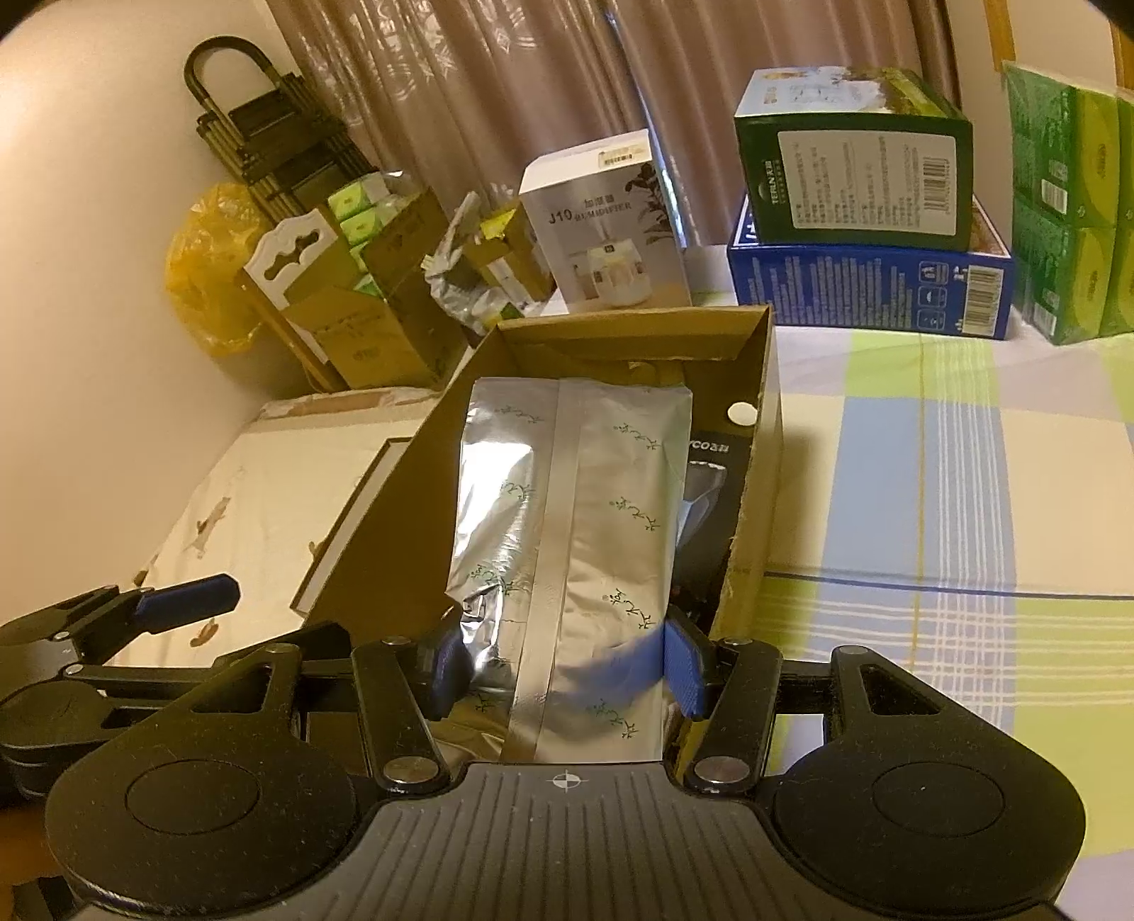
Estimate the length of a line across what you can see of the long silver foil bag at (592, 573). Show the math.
Real size ≈ 5.6 cm
Edge pixels: (451, 561), (669, 580)
Apparent size = √((669 - 451)² + (580 - 561)²) = 219 px
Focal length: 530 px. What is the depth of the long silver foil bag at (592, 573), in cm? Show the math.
Depth = focal length · real size / apparent size = 530 · 5.6 / 219 = 13.6 cm
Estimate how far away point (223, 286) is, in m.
1.088
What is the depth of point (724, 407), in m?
0.369
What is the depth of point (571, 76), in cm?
111.5
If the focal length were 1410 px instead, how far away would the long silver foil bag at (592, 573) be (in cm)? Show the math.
Depth = focal length · real size / apparent size = 1410 · 5.6 / 219 = 36.1 cm
